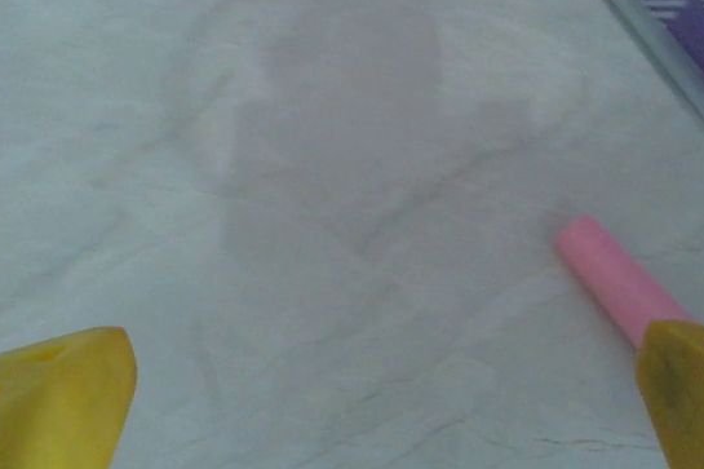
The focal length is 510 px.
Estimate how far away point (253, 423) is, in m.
0.212
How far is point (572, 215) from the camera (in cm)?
26.4
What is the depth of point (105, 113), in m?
0.269
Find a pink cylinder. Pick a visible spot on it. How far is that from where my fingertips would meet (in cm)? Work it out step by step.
Where the fingertips would meet: pixel (384, 353), depth ≈ 9.3 cm
Pink cylinder: pixel (611, 277), depth ≈ 22.8 cm
Forward = object depth - fingertip depth = 22.8 - 9.3 = 13.5 cm
Right of the fingertips ≈ 10.5 cm
Down from the fingertips ≈ 1.7 cm
Total distance = √(forward² + right² + down²) = √(13.5² + 10.5² + 1.7²) = 17.2 cm
